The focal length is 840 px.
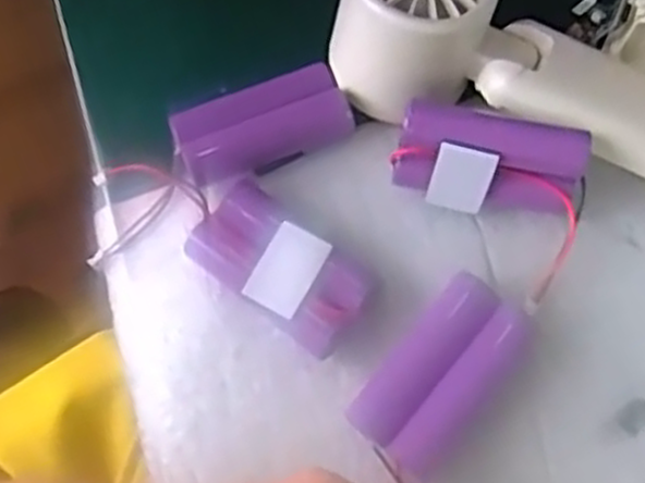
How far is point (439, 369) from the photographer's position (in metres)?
0.286

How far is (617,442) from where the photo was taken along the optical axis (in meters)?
0.290

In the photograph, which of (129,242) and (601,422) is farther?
(129,242)

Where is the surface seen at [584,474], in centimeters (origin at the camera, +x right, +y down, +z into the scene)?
(9.1, 8.1, 28.5)

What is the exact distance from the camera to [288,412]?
0.297 meters

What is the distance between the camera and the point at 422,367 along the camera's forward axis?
11.24 inches

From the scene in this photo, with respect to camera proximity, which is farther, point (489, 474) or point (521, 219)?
point (521, 219)

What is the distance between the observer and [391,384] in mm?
284

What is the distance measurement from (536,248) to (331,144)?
0.288 feet

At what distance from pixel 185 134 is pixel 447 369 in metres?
0.131

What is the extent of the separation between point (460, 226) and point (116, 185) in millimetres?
133

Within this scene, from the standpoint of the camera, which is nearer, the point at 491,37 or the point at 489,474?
the point at 489,474

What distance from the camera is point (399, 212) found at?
12.47 inches

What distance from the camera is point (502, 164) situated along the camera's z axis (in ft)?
0.962

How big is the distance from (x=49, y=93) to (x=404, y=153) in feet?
1.281

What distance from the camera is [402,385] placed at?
0.284m

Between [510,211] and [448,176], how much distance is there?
33 mm

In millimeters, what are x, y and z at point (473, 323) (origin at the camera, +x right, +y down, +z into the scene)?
(52, 29, 289)

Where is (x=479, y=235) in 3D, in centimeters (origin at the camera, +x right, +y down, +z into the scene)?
(5.9, -0.2, 31.2)

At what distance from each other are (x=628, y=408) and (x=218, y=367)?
0.147 meters

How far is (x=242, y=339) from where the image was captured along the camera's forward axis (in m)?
0.304
